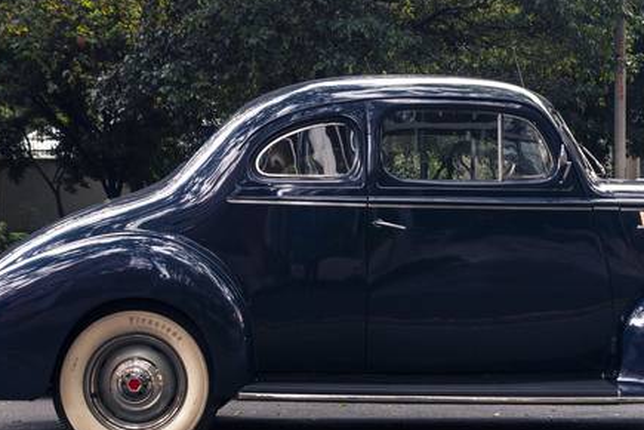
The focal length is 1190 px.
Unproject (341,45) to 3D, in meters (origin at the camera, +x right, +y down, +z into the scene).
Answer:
(0.22, -1.90, 13.42)

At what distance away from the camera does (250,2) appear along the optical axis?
13580 mm

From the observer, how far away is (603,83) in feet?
64.7

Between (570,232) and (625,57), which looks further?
(625,57)

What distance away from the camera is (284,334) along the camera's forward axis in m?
6.19

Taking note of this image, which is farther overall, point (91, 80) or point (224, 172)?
point (91, 80)

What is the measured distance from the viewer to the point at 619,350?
6.17m

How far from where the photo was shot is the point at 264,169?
6336 mm

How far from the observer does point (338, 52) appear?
43.5 feet

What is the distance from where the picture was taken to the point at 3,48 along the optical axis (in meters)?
17.1

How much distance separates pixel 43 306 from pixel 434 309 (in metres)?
1.96

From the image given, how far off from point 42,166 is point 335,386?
89.2 ft

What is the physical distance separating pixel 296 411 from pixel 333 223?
2.06 meters

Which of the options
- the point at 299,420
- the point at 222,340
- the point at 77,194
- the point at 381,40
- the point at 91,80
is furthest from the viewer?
the point at 77,194

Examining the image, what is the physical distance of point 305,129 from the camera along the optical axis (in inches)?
252

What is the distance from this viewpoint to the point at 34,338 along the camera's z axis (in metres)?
6.09

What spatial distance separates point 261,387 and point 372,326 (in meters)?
0.65

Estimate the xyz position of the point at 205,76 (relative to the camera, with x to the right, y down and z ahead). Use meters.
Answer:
(-1.36, -1.63, 14.23)

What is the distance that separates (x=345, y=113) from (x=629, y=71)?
16.2 m

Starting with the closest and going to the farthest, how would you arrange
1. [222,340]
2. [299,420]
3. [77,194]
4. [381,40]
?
[222,340]
[299,420]
[381,40]
[77,194]

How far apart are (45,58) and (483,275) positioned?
15.9 m

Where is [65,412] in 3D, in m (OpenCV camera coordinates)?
(-1.29, 1.00, 6.19)

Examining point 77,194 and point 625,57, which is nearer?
point 625,57
